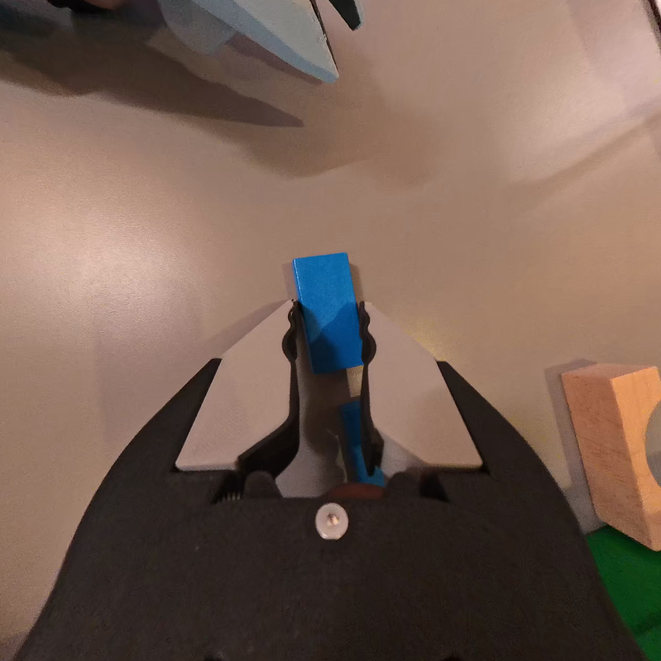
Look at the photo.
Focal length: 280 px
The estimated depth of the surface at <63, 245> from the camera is 0.145 meters.
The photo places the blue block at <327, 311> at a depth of 0.144 meters.
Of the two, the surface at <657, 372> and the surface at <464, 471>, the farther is the surface at <657, 372>.
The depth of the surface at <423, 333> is 0.165 meters.
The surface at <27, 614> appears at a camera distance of 0.135 meters.
